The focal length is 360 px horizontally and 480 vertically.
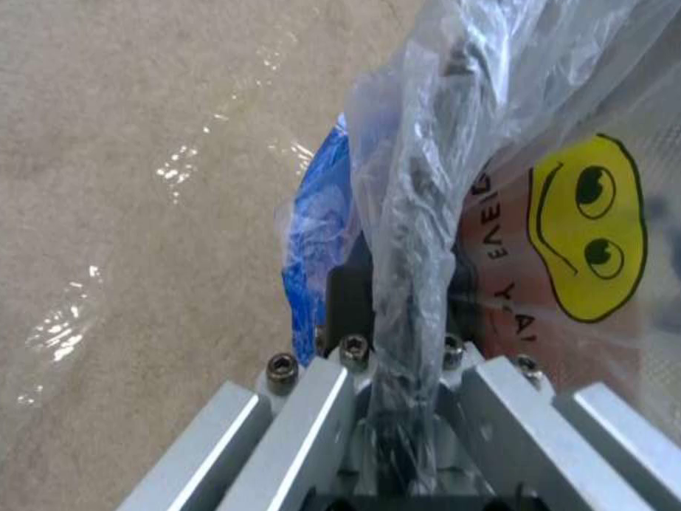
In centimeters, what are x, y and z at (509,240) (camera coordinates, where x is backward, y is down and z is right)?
(-20.5, -0.7, 9.6)

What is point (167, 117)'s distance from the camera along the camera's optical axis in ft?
1.386

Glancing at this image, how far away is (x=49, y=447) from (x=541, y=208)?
0.387 metres

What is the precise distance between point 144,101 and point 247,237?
0.170 meters

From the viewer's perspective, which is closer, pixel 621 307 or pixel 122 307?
pixel 621 307

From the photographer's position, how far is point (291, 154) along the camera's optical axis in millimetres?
467

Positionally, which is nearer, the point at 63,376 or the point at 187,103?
the point at 63,376

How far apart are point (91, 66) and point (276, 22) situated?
24.3 cm

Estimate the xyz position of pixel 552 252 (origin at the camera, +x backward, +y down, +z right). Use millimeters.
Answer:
(-196, -1, 117)

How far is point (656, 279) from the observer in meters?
0.169

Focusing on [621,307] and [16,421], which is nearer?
[621,307]

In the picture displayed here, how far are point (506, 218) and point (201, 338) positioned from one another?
292 millimetres

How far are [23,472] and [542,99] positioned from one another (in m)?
0.395

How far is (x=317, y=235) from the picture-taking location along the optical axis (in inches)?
6.55

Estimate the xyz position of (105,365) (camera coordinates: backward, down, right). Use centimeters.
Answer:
(-32.6, 7.5, -21.3)

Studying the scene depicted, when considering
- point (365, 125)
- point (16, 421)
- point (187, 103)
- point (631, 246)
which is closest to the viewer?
point (365, 125)

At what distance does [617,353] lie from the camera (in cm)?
18.4

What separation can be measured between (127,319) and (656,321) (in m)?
0.395

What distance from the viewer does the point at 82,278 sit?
341 mm

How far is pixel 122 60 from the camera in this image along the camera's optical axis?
425 millimetres

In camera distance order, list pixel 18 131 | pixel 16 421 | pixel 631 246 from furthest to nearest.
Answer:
pixel 18 131 > pixel 16 421 > pixel 631 246

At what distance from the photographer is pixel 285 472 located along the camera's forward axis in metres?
0.063

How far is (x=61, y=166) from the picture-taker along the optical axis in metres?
0.365
